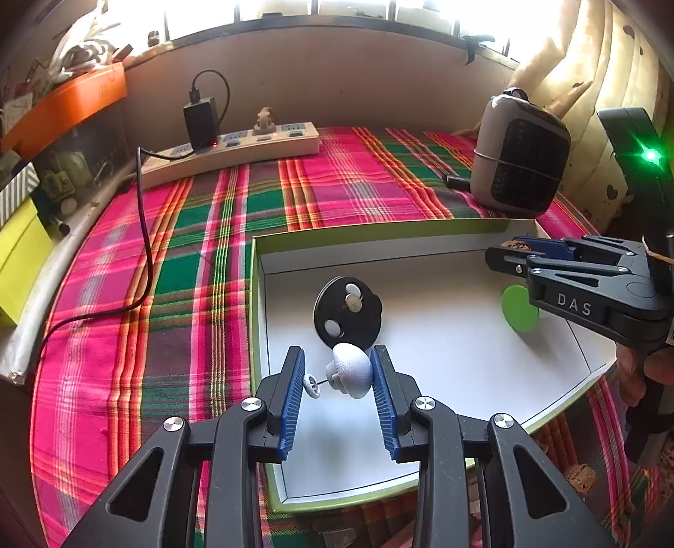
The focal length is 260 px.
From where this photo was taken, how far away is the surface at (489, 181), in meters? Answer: 0.229 m
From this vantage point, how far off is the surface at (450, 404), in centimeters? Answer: 12.4 cm
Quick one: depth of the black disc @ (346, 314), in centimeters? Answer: 13.8 cm
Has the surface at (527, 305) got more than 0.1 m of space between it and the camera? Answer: yes
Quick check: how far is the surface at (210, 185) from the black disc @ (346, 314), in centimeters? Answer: 24.0 cm
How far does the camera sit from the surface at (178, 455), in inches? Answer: 1.9 in
